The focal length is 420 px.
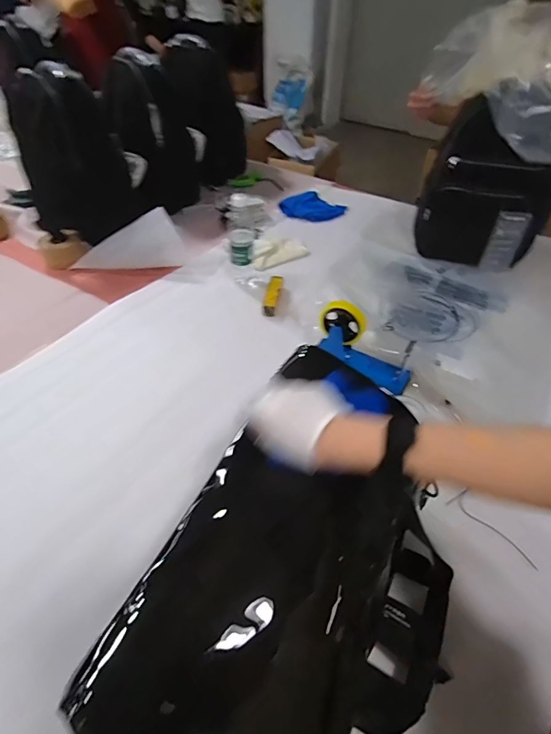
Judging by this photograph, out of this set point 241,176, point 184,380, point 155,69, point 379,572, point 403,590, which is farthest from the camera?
point 241,176

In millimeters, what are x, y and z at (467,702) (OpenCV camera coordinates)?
(244, 428, 533)

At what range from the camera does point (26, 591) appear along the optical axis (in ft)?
1.993

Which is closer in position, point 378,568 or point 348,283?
point 378,568

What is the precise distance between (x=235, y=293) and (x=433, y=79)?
0.722 metres

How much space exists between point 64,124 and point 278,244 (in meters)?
0.618

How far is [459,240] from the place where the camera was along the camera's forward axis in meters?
1.137

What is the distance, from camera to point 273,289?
104.4 centimetres

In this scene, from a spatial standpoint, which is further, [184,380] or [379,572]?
[184,380]

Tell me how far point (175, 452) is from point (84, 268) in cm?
63.3

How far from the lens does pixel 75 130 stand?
42.17 inches

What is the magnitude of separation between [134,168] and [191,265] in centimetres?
34.9

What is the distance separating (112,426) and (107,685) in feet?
1.744

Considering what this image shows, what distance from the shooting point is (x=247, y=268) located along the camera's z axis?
45.00 inches

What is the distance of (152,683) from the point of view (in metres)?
0.452

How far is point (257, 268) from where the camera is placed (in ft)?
3.888

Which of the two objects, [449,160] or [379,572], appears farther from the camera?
[449,160]

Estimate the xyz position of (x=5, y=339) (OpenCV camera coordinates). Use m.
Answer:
(-0.678, -0.069, 1.053)

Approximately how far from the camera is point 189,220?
133.3cm

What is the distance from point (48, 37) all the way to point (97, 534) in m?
2.096

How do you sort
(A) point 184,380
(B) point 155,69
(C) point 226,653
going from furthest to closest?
1. (B) point 155,69
2. (A) point 184,380
3. (C) point 226,653

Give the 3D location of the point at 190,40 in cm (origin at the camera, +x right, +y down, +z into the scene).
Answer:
(-26.5, -102.3, 131.0)

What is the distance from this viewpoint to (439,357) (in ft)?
3.052
